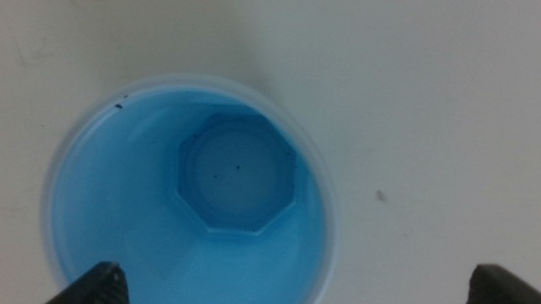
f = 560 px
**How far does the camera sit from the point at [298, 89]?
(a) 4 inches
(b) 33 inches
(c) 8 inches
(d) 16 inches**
c

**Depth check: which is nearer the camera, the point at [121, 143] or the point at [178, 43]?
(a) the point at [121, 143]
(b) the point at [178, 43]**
a

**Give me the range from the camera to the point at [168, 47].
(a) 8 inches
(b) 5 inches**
a

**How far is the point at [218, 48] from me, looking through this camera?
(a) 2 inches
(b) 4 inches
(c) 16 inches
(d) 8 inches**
d

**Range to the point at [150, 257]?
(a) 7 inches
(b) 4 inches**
a

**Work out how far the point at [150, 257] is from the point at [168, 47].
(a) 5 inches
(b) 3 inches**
b

